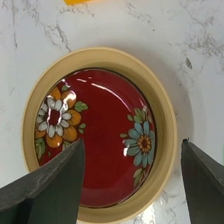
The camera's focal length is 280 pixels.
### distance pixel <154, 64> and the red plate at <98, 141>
10.9 cm

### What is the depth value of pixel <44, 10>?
38.5 cm

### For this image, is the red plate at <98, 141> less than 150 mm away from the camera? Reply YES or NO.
NO

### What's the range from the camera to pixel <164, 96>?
27.8 cm

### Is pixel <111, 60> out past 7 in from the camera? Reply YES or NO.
YES

